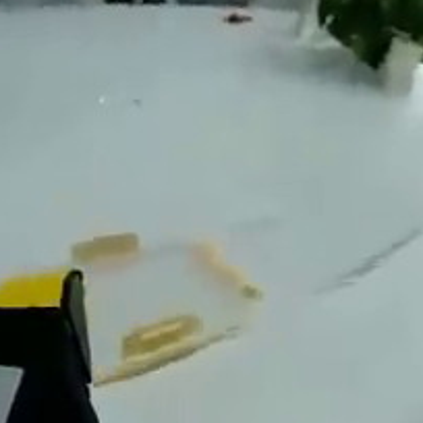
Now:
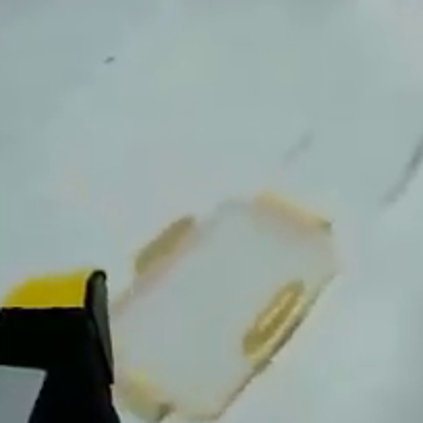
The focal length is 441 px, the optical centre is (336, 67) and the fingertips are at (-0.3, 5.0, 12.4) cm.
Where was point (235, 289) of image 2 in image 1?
[146, 307]
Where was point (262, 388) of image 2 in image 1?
[127, 389]
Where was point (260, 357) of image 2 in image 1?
[137, 363]
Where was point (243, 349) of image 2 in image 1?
[122, 346]
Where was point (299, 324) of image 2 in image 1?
[187, 355]
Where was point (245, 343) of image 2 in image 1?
[125, 342]
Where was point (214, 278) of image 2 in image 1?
[133, 292]
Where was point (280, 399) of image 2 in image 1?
[142, 407]
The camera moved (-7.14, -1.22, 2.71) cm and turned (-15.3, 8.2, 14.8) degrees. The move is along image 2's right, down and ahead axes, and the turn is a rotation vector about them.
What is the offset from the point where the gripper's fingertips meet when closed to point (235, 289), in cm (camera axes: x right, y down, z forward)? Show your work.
Match in image 1: (146, 307)
Lens distortion: too large to triangulate
Depth ≈ 27.5 cm
Right of the camera ≈ -7.1 cm
Down from the camera ≈ 15.5 cm
Offset = (right, down, depth) - fingertips = (-7.1, 15.5, 27.5) - (-0.3, 5.0, 12.4) = (-6.8, 10.5, 15.1) cm
Is that point where the fingertips would close? no
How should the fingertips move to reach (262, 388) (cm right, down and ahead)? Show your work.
Match in image 1: (127, 389)
Lens distortion: too large to triangulate
Depth ≈ 21.2 cm
Right of the camera ≈ -4.5 cm
Down from the camera ≈ 19.4 cm
Offset = (right, down, depth) - fingertips = (-4.5, 19.4, 21.2) - (-0.3, 5.0, 12.4) = (-4.2, 14.4, 8.8) cm
Is that point where the fingertips would close? no
